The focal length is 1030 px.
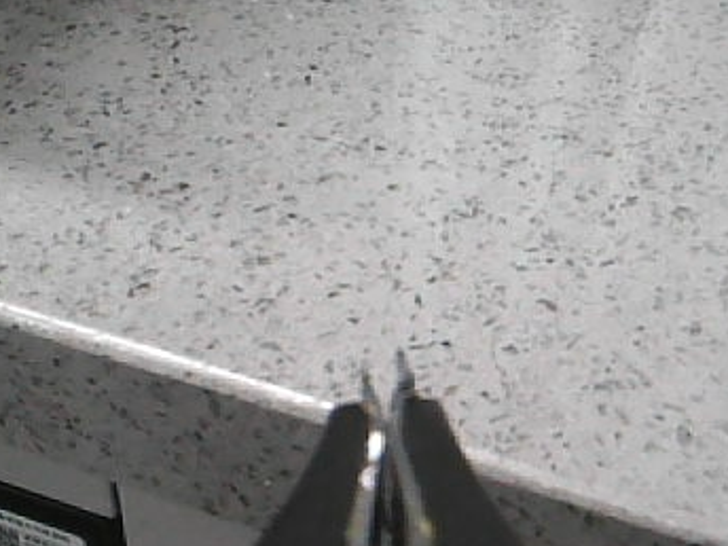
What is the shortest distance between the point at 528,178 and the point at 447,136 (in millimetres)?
23

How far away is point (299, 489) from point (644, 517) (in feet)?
0.294

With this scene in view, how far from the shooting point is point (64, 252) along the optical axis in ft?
0.677

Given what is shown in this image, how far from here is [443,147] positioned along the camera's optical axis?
0.239 metres

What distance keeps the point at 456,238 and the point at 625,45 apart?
98mm

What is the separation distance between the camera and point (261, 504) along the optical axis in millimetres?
202

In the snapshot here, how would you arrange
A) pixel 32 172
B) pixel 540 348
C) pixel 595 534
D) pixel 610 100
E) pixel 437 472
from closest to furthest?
pixel 437 472 → pixel 595 534 → pixel 540 348 → pixel 32 172 → pixel 610 100

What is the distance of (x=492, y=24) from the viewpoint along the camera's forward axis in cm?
28.3

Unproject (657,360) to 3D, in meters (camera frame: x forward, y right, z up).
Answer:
(0.192, 0.054, -0.016)

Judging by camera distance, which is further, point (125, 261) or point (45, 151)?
point (45, 151)

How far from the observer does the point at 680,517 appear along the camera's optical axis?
167mm

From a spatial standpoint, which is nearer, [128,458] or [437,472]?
[437,472]

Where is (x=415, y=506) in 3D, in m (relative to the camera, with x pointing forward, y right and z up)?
(0.091, 0.004, -0.020)

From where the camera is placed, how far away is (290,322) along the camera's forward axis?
0.195 metres

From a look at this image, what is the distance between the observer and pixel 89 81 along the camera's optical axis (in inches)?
9.91

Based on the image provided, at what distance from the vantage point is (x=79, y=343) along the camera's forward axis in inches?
7.58

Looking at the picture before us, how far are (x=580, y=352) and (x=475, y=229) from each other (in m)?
0.038

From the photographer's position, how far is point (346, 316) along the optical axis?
19.7cm

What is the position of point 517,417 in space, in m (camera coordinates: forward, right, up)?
(0.181, 0.027, -0.025)

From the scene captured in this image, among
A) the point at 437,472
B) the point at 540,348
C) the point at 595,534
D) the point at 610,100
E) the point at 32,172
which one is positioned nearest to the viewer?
the point at 437,472

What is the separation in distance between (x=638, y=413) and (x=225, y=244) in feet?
0.284

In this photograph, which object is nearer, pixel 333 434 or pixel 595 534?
pixel 333 434

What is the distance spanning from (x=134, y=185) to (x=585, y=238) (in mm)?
97
